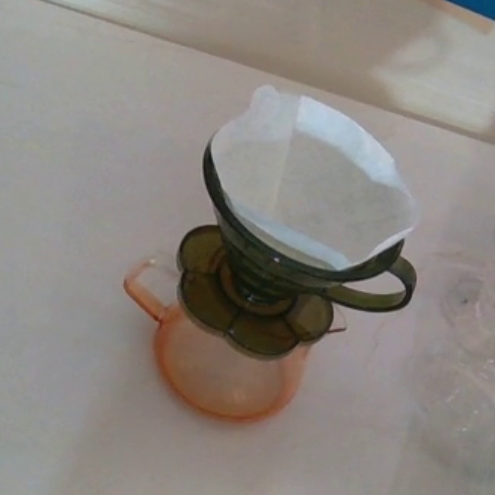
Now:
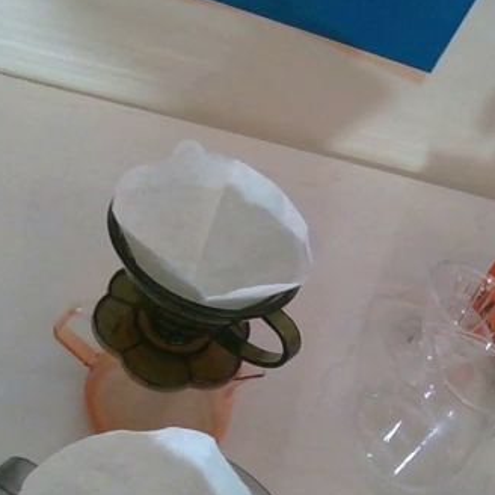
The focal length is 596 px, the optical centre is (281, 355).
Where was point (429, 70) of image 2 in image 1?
out of view
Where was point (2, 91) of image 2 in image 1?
[56, 22]
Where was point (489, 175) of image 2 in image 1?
out of view
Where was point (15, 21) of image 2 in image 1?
out of view
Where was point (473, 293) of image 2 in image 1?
out of view
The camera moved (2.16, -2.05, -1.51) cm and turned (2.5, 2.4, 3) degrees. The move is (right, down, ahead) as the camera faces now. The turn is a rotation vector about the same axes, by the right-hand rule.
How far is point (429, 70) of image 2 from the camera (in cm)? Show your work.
Same point in image 1: out of view, so can't triangulate
Estimated depth: about 69.2 cm
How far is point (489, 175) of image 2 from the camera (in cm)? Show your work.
Same point in image 1: out of view, so can't triangulate
Estimated depth: about 84.9 cm
